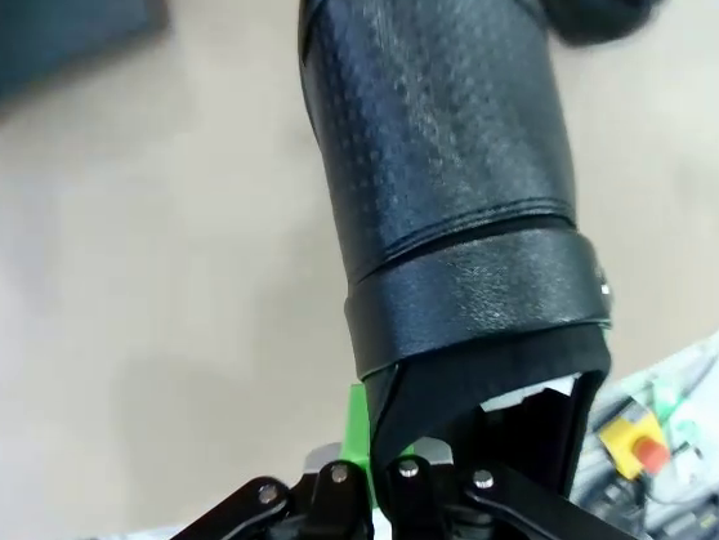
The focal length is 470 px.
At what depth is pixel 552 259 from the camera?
0.322ft

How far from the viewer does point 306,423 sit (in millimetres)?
362

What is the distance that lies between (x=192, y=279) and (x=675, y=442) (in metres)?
0.667

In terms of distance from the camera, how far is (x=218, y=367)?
0.346 metres

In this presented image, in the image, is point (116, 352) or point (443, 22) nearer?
point (443, 22)

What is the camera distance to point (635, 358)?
1.268ft

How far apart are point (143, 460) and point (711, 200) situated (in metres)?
0.585

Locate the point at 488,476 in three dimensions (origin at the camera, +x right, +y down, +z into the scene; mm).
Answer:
(28, 46, 94)

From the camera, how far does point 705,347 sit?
53.4cm

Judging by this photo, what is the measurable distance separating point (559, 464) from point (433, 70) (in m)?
0.110

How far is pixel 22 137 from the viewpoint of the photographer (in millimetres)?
293

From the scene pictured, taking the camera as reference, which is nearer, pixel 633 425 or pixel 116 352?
pixel 116 352

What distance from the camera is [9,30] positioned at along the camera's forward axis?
21.5cm

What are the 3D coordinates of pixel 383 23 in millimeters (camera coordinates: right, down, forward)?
(5, -60, 104)

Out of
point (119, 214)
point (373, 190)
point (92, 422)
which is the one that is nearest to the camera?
point (373, 190)

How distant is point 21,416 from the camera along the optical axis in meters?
0.335

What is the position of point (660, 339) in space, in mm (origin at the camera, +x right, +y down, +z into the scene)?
(292, 66, 386)

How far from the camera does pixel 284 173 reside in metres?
0.323

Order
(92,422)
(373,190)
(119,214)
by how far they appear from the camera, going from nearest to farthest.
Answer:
(373,190) → (119,214) → (92,422)

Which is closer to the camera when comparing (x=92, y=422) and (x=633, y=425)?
(x=92, y=422)

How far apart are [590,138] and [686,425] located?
473mm

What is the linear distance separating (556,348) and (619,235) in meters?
0.322

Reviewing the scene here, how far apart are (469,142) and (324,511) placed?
87mm
